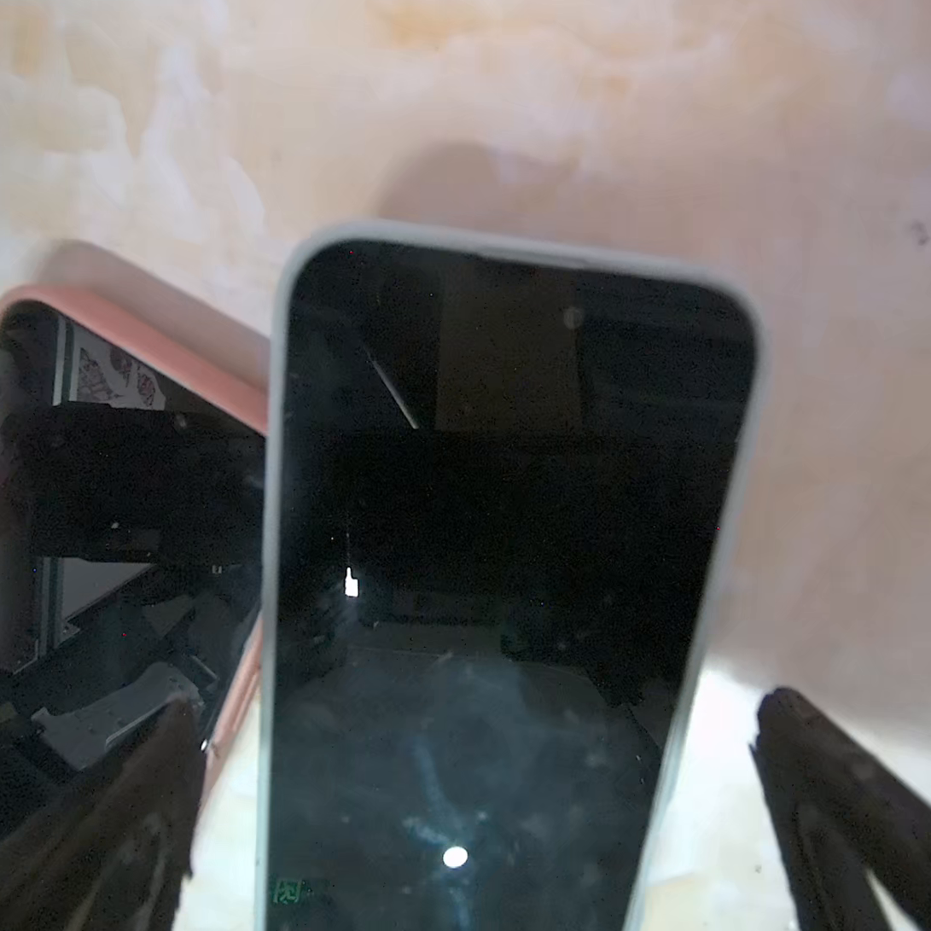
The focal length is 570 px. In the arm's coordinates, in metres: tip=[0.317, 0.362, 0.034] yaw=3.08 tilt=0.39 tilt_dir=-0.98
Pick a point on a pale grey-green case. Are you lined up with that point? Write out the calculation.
Pale grey-green case: pixel (507, 574)
Going straight down, the gripper lands at: (479, 701)
Error right in the image ~ 0.005 m
Error up in the image ~ 0.022 m
Image right, in the arm's axes = (cos(yaw), sin(yaw)) = (cos(3.08), sin(3.08)) = (-0.998, 0.062)
Image up, in the arm's axes = (-sin(yaw), cos(yaw)) = (-0.062, -0.998)
Move = error right * image right + error up * image up = 0.005 * (-0.998, 0.062) + 0.022 * (-0.062, -0.998) = (-0.006, -0.022) m
New position = tip + move = (0.317, 0.362) + (-0.006, -0.022) = (0.311, 0.340) m
Length of the move = sqrt((-0.006)**2 + (-0.022)**2) = 0.023 m
Lined up (within 0.02 m)? 0.023 >= 0.02, so no
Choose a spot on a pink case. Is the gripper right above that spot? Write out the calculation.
Pink case: pixel (82, 549)
Going straight down, the gripper lands at: (479, 701)
Error right in the image ~ -0.083 m
Error up in the image ~ 0.017 m
Image right, in the arm's axes = (cos(yaw), sin(yaw)) = (cos(3.08), sin(3.08)) = (-0.998, 0.062)
Image up, in the arm's axes = (-sin(yaw), cos(yaw)) = (-0.062, -0.998)
Move = error right * image right + error up * image up = -0.083 * (-0.998, 0.062) + 0.017 * (-0.062, -0.998) = (0.082, -0.022) m
New position = tip + move = (0.317, 0.362) + (0.082, -0.022) = (0.399, 0.340) m
Length of the move = sqrt(0.082**2 + (-0.022)**2) = 0.085 m
Lined up (within 0.02 m)? 0.085 >= 0.02, so no
